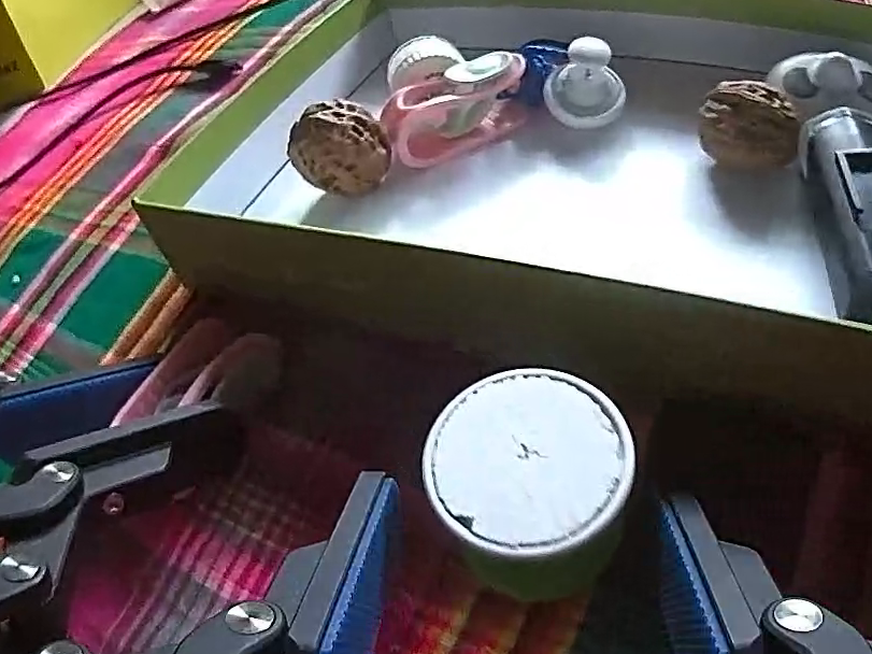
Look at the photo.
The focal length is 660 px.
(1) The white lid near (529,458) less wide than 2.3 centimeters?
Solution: No
